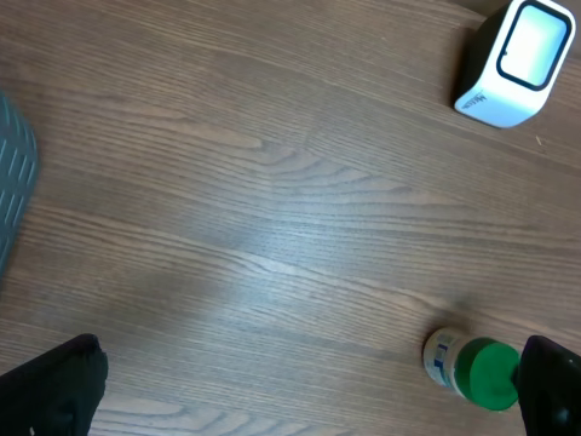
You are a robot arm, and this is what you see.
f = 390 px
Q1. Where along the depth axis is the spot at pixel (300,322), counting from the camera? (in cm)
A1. around 42.3cm

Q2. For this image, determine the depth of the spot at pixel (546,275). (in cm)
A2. around 50.0cm

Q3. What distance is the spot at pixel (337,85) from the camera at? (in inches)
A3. around 17.9in

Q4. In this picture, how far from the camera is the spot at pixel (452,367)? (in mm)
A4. around 393mm

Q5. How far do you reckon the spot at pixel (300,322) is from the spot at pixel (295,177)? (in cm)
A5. around 15.8cm

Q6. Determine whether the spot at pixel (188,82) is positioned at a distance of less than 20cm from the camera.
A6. no

